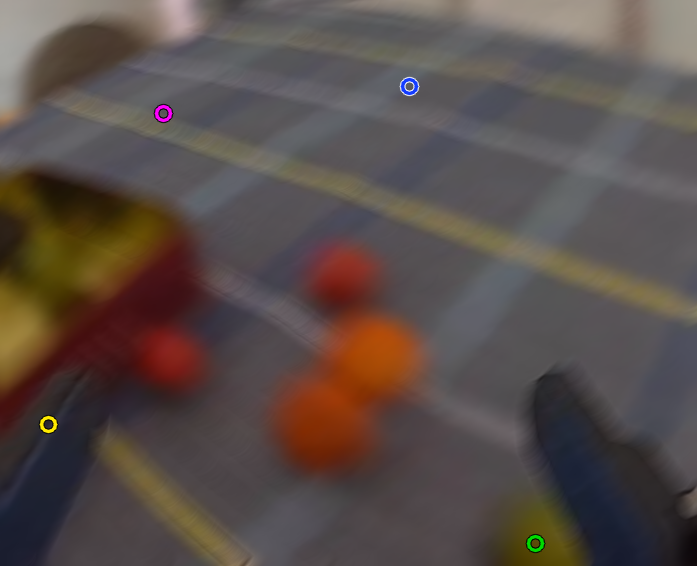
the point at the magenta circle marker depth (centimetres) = 52.9
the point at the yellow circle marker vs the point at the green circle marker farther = point at the green circle marker
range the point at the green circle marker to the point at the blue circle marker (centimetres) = 41.5
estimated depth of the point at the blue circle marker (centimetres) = 50.9
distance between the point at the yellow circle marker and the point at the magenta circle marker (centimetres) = 49.4
